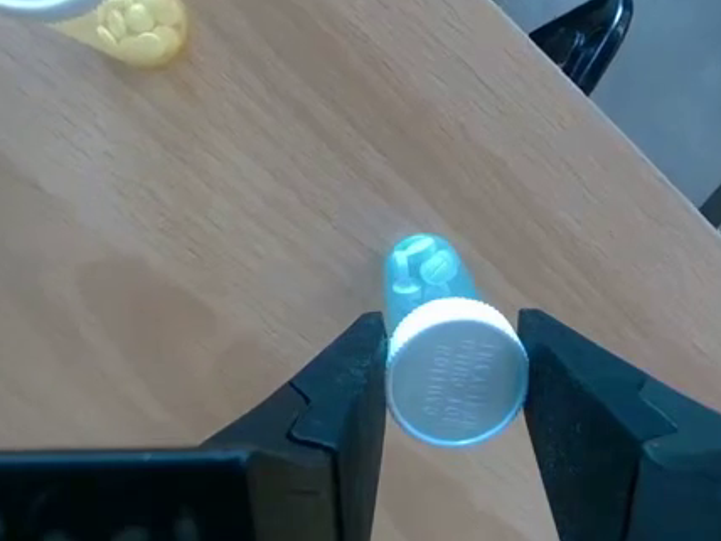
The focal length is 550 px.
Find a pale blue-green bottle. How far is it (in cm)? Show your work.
Position in the image: (443, 356)
Edges: (390, 340), (518, 337)
Apparent size = √((518 - 390)² + (340 - 337)²) = 128 px
True size ≈ 2.2 cm
Distance from the camera = focal length × true size / apparent size = 550 × 2.2 / 128 = 9.5 cm
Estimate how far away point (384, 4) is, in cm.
15.4
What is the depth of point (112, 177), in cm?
14.5
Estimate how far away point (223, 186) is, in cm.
15.2
